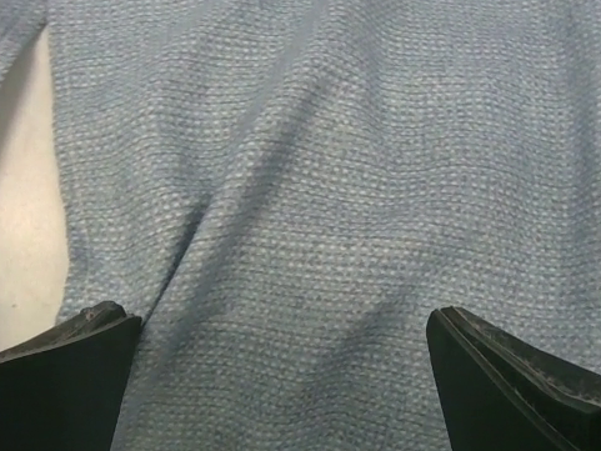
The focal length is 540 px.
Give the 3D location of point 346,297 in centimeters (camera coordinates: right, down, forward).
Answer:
(1.4, 2.2, 16.1)

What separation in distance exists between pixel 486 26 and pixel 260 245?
0.394 ft

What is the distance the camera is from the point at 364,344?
6.44 inches

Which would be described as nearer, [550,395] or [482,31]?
[550,395]

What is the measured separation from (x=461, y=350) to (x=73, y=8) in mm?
176

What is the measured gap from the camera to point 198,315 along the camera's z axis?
0.160 m

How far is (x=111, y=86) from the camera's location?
7.16 inches

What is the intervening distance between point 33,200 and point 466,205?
14.4 centimetres

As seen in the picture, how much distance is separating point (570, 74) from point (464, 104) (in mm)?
43

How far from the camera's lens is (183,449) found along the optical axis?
162 mm

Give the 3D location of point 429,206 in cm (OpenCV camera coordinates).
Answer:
(4.0, -0.6, 17.0)

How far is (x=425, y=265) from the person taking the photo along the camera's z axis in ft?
0.541

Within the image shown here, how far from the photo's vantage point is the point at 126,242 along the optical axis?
0.164m

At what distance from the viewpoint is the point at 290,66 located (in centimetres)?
18.1

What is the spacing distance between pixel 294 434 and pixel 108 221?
0.287 feet

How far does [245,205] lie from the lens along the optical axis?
6.34 inches

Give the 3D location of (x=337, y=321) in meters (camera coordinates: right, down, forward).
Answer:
(0.011, 0.029, 0.161)

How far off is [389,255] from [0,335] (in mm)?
133

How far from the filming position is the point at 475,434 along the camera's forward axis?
11.3cm
